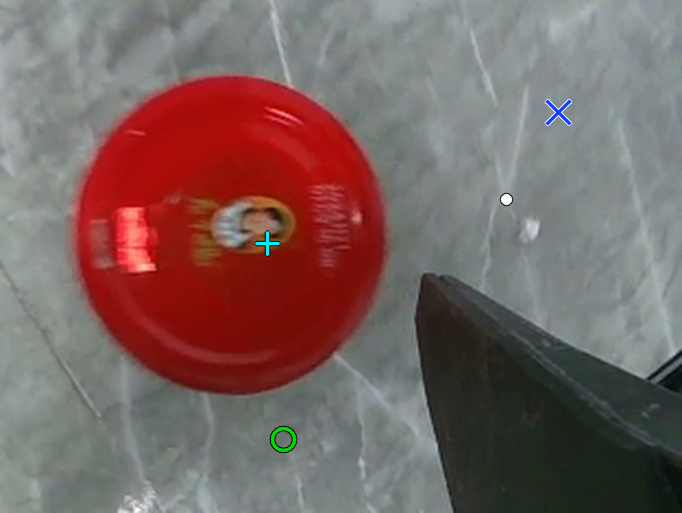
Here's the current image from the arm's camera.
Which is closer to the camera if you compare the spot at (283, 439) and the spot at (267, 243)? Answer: the spot at (267, 243)
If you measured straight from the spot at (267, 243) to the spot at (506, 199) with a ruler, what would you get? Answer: 7.2 in
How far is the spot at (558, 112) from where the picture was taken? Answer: 13.6 in
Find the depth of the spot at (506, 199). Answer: 13.3 in
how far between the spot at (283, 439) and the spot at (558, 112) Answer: 6.5 in
